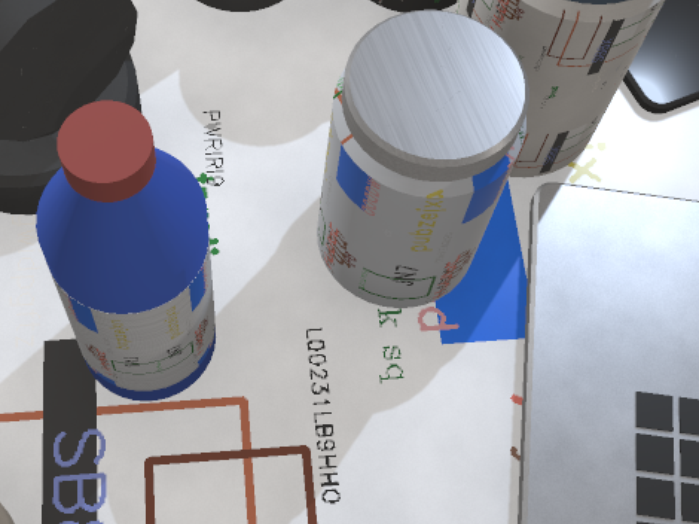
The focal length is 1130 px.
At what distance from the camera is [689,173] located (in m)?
0.567

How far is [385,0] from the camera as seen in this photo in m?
0.582

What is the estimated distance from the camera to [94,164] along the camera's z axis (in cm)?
34.6

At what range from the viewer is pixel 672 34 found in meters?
0.591

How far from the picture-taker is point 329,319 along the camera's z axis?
20.45 inches

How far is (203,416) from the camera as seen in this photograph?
496 mm

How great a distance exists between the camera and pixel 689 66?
584 millimetres

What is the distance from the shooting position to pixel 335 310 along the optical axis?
0.521m
